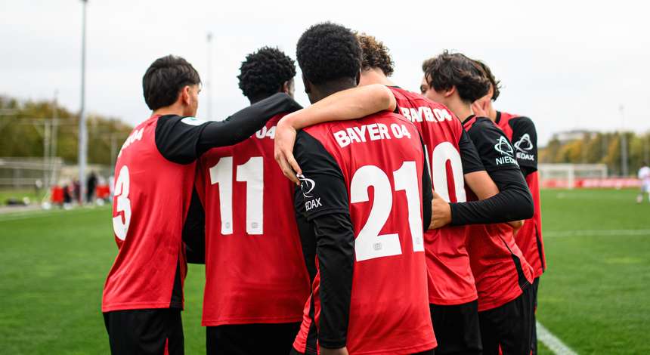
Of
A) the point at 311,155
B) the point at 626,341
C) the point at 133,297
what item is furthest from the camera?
the point at 626,341

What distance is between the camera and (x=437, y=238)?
8.54ft

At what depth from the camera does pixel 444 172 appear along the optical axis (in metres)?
2.68

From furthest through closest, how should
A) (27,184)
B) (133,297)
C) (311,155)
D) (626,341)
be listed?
(27,184)
(626,341)
(133,297)
(311,155)

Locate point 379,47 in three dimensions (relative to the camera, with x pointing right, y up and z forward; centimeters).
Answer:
(27, 64, 286)

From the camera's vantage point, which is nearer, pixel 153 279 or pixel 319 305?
pixel 319 305

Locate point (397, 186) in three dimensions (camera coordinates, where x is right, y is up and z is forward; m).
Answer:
(0.27, -0.03, 2.14)

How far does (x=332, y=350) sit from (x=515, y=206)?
1.18 meters

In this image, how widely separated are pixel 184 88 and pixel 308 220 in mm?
1420

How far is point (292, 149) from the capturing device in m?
2.20

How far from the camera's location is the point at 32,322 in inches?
254

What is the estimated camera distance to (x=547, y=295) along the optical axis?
767 centimetres

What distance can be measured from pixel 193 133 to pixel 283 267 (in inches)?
30.7

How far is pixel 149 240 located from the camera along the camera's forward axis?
9.39 feet

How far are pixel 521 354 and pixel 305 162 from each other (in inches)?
63.1

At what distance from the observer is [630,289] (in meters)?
7.91

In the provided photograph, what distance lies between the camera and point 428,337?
7.14ft

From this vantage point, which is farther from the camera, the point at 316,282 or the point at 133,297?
the point at 133,297

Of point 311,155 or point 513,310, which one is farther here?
point 513,310

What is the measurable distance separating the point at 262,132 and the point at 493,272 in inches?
53.1

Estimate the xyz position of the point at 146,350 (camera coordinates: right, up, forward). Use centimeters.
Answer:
(-86, -83, 276)

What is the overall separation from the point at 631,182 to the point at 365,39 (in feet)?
213

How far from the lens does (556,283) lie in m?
8.50
